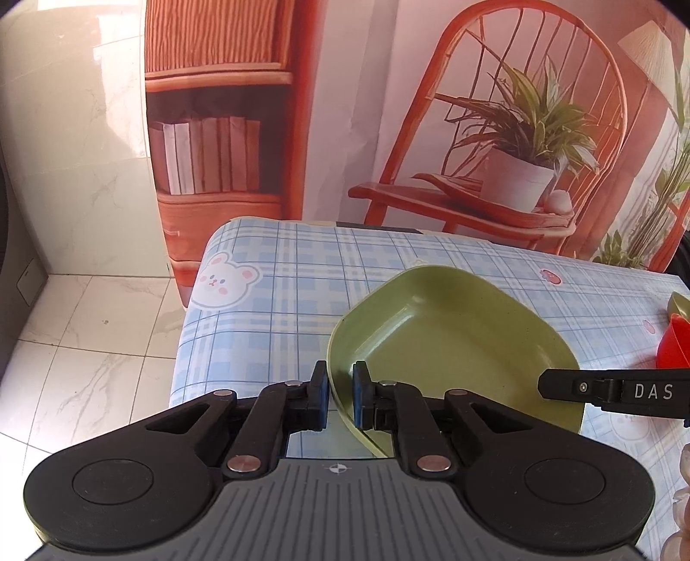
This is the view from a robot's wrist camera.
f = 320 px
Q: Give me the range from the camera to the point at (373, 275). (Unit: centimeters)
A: It's about 23.2 centimeters away.
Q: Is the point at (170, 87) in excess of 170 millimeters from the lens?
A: Yes
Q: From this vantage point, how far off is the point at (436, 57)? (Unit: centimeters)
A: Roughly 27.2 centimeters.
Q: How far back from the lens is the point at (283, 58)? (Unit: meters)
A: Somewhere near 0.263 meters.
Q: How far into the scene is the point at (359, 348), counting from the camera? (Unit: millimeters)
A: Maybe 181 millimeters.
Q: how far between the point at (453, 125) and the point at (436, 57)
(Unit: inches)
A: roughly 3.5 inches
